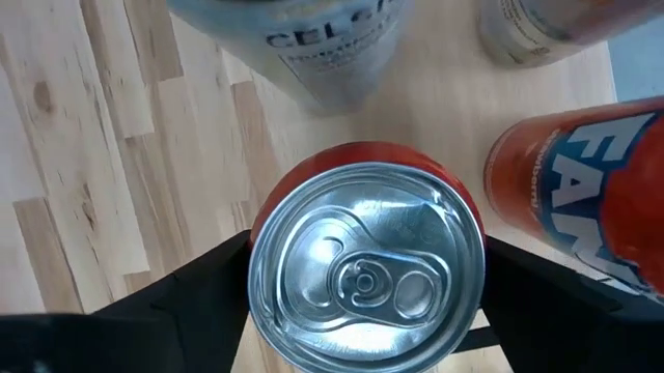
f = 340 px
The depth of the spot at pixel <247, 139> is 347mm.
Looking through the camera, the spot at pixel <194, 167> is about 352mm away.
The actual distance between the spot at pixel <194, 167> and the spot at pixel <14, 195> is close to 206mm.
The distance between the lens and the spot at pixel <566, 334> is 66mm.
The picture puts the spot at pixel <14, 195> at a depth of 364mm.
